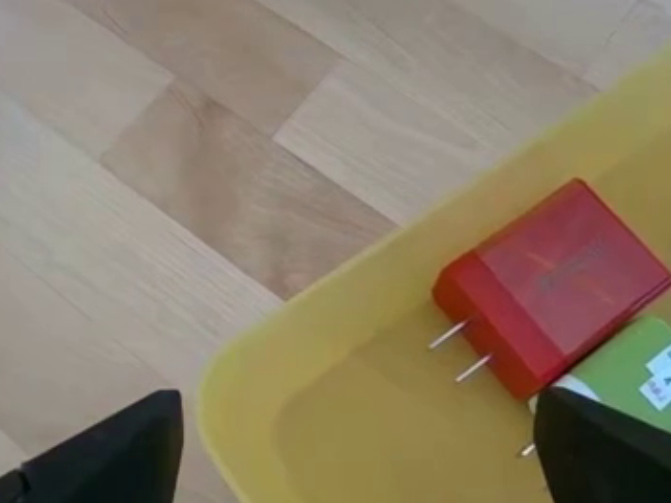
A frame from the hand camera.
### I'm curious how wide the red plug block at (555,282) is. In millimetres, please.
Just about 59 mm.

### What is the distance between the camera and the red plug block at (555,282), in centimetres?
18.4 cm.

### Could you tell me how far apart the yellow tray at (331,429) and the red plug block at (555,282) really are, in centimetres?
Roughly 8.4 cm.

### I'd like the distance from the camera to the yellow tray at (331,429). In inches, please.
It's about 8.0 in away.

